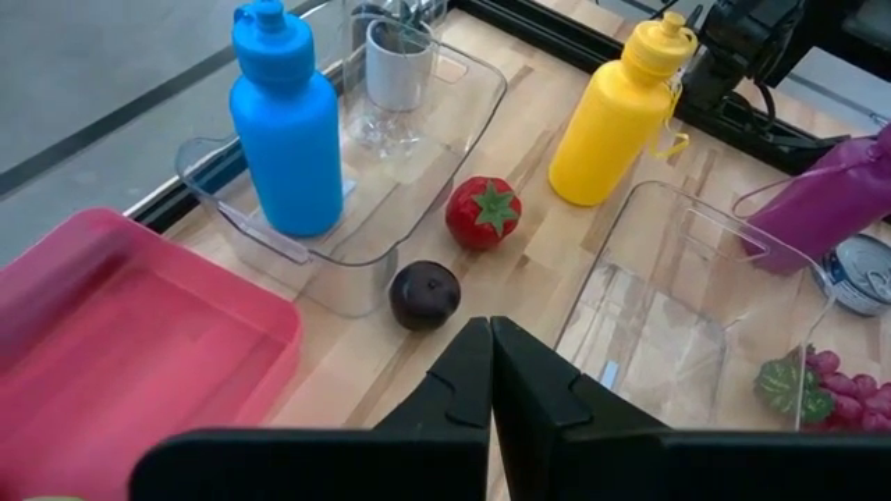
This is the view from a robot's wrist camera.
Question: Can you estimate how wide the dark fruit located at x=425, y=287 actually is? Use centimetres. Tell me briefly.
Answer: 5.6 centimetres, roughly.

Question: Determine the distance from the dark fruit located at x=425, y=287 to the pink tray located at x=149, y=343. Use centimetres. Tell me briefly.
Answer: About 21.4 centimetres apart.

